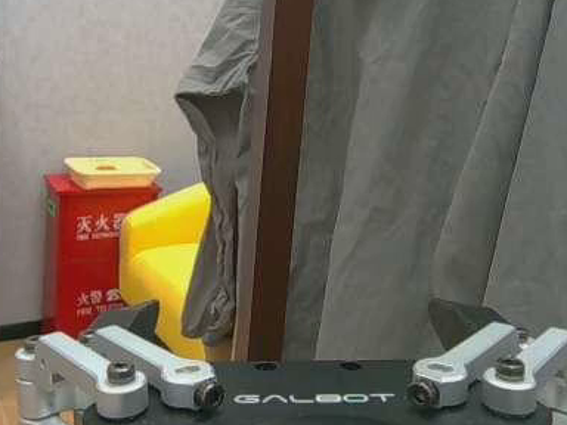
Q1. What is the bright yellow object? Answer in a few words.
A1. An armchair

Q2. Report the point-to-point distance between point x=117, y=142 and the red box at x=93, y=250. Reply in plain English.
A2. 0.44 m or so.

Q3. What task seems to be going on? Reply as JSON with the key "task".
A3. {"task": "handling a hanging grey cloth or garment"}

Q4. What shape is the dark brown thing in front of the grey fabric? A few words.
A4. A long, straight upright bar

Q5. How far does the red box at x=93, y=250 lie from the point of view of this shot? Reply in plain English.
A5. Depth: 1.87 m.

